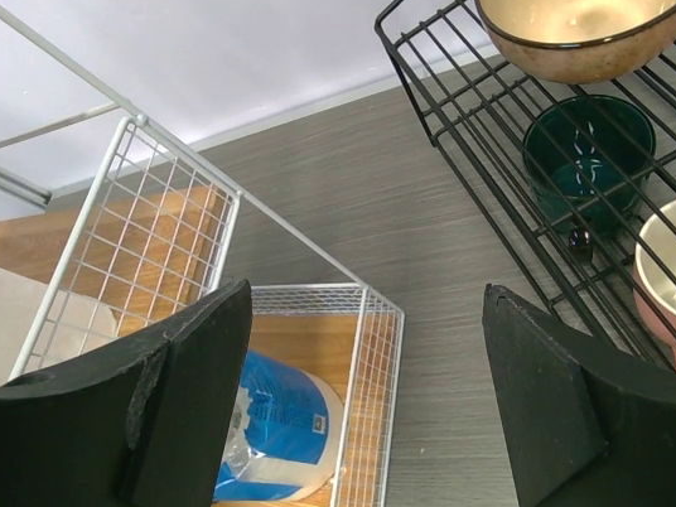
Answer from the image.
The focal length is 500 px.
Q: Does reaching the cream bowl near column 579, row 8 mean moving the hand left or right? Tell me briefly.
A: In this image, the cream bowl near column 579, row 8 sits on the gripper's right.
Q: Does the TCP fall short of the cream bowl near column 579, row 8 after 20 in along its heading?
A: No
